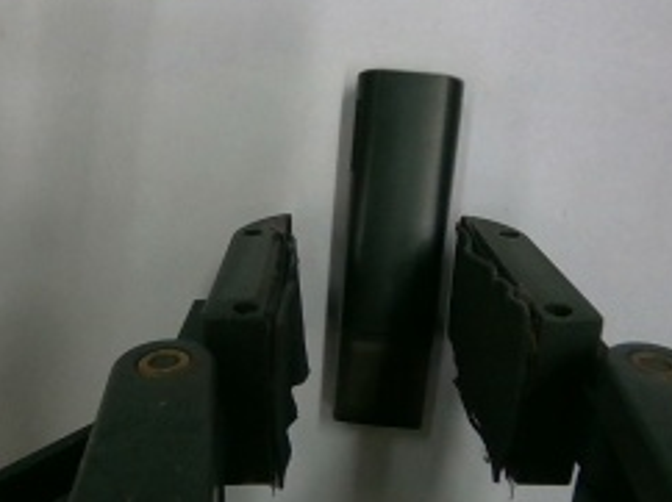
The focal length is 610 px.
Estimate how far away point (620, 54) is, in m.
0.111
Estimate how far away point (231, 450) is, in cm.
7.5
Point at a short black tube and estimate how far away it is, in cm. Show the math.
Position in the image: (398, 248)
Opposite edges: (371, 425), (407, 72)
Apparent size = sqrt((407 - 371)**2 + (425 - 72)**2) = 355 px
True size ~ 6.2 cm
Distance = focal length * true size / apparent size = 610 * 6.2 / 355 = 10.7 cm
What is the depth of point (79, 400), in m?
0.114
